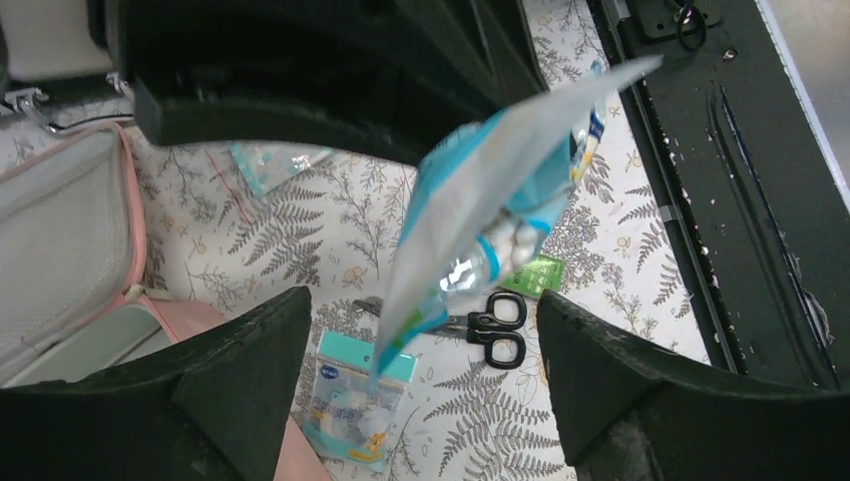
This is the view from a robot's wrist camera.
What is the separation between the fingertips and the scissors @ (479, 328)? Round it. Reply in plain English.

Distance from the claw tips to the scissors @ (479, 328) is estimated at 21 centimetres.

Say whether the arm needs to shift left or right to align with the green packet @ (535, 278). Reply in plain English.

Relative to the gripper, the green packet @ (535, 278) is on the right.

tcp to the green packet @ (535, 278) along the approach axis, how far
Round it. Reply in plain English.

Measured along the approach axis, the fingertips are short of the green packet @ (535, 278) by 12 centimetres.

